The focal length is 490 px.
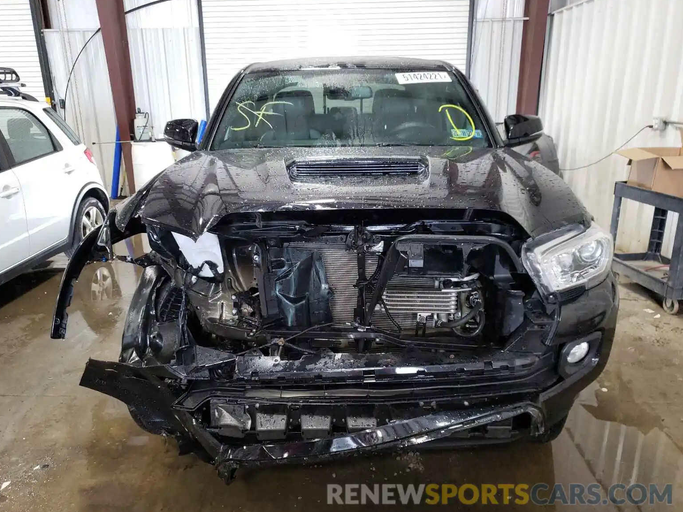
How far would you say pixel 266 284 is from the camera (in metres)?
1.71

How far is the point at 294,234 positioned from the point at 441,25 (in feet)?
19.2

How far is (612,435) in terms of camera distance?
7.22 feet

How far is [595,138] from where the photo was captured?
501cm

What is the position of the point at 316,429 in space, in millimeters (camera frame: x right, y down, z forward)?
(-78, 533, 1504)

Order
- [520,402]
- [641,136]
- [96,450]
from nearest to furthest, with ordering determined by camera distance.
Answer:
[520,402] < [96,450] < [641,136]

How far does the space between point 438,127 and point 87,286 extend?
3.10 metres

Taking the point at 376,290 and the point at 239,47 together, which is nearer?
the point at 376,290

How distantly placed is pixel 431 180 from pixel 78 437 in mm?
1919

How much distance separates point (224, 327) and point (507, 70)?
620 cm

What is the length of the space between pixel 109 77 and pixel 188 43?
1.26m

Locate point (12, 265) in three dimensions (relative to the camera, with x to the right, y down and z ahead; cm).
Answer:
(-233, 7, 345)

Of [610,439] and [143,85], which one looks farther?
[143,85]

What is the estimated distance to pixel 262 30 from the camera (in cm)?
662

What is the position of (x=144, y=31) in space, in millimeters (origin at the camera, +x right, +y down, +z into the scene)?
(-2782, -3164, 6920)

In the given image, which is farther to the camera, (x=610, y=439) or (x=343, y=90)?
(x=343, y=90)

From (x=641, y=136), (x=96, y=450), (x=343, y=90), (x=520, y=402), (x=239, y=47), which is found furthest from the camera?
(x=239, y=47)

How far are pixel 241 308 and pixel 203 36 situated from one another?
6.15 metres

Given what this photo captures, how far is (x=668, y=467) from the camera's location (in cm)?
202

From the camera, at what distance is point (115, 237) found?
5.89 feet

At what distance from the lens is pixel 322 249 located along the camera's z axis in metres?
1.76

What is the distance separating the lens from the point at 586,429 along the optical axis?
223cm

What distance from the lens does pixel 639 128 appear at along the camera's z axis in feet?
14.2
